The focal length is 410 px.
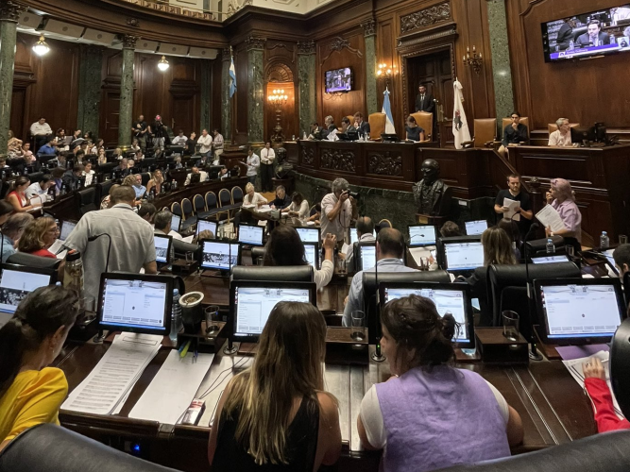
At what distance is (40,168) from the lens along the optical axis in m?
9.11

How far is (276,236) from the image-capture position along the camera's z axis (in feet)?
9.27

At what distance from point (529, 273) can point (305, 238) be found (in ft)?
9.24

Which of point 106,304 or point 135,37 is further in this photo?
point 135,37

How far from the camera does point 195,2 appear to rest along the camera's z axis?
1467cm

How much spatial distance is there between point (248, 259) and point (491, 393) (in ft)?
11.6

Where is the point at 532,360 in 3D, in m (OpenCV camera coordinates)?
(1.13, 0.64, 2.11)

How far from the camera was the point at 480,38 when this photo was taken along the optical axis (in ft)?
30.2

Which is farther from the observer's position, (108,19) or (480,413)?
(108,19)

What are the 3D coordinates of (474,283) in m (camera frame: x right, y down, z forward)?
(1.11, 0.33, 2.82)

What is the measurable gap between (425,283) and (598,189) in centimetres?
539

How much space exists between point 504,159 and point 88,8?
38.2ft

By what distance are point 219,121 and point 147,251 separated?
1430 centimetres

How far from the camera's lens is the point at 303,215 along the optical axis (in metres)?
7.58

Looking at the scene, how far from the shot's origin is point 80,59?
14302mm

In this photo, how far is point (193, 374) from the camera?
6.67 ft

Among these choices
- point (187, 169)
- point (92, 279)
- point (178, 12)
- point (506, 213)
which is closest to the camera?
point (92, 279)

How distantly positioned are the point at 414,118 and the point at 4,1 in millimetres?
9656

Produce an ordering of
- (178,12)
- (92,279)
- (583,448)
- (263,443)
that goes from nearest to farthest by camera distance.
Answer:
1. (583,448)
2. (263,443)
3. (92,279)
4. (178,12)

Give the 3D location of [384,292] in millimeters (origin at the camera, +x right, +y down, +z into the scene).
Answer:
(376, 302, 2184)

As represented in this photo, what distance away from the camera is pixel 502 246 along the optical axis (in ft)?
9.93

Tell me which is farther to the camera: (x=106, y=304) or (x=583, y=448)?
(x=106, y=304)

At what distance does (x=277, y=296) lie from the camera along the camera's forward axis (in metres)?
2.24
